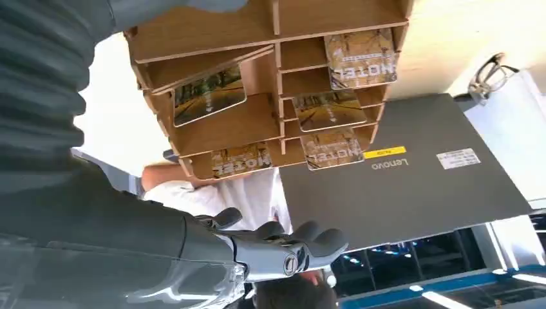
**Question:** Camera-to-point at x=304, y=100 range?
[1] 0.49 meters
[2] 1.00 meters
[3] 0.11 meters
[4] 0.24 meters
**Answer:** 4

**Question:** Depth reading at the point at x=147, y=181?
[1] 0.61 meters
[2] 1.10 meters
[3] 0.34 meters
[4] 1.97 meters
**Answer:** 1

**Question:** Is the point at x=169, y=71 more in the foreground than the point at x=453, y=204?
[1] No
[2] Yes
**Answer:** 2

